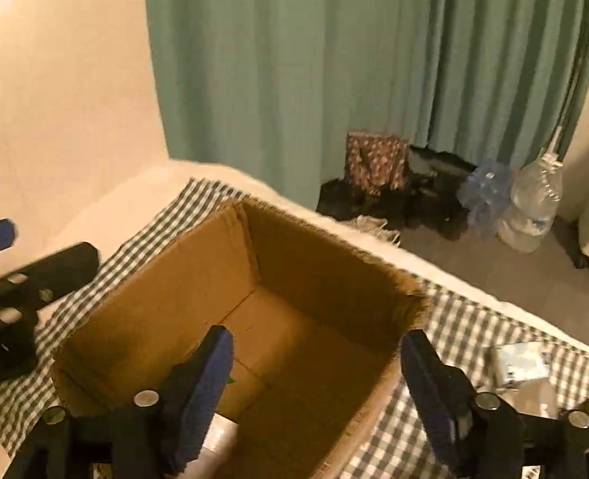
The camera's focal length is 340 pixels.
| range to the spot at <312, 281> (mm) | 349 |
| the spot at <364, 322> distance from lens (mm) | 327 |
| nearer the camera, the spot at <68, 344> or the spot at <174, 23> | spot at <68, 344> |
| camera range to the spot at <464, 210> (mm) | 1401 |
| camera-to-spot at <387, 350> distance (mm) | 337 |
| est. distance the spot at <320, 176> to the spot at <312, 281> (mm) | 983 |
